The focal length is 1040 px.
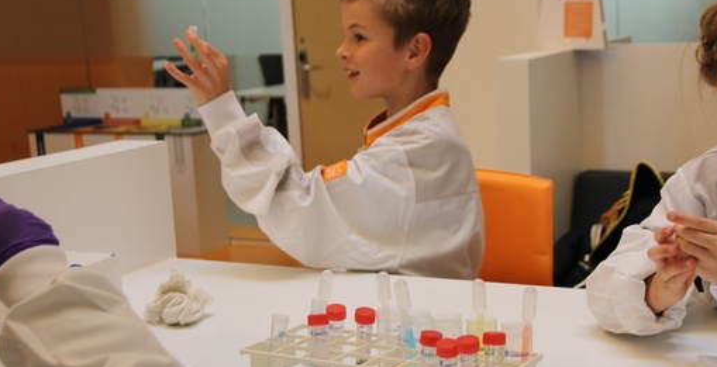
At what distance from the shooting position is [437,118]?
2.01 meters

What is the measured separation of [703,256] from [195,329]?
2.55 feet

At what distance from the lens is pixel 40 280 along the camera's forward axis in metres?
0.92

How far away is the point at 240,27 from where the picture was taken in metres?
5.40

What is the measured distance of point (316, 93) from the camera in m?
5.24

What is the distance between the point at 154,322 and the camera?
1.69m

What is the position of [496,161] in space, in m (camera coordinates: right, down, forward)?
(0.55, -0.09, 4.10)

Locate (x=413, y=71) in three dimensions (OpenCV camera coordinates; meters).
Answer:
(0.11, -0.23, 2.10)

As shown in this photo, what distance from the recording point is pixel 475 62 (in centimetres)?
409

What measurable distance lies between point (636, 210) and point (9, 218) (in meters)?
2.19

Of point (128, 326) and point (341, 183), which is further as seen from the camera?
point (341, 183)

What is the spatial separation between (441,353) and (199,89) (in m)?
0.93

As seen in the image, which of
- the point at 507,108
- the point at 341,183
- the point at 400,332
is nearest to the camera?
the point at 400,332

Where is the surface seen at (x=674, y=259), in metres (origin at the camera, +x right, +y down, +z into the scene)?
(0.42, 0.10, 1.38)

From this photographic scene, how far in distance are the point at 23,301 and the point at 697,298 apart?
44.2 inches

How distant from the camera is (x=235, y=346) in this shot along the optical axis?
1.55 metres

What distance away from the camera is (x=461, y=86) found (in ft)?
13.5

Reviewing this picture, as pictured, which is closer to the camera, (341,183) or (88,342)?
(88,342)

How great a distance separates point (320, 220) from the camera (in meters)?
1.89

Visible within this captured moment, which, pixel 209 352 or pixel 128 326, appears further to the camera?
pixel 209 352

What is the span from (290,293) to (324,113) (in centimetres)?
349

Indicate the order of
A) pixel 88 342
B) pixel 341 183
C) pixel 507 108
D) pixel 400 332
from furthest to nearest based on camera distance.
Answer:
pixel 507 108 > pixel 341 183 > pixel 400 332 > pixel 88 342

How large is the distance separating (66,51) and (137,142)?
393 centimetres
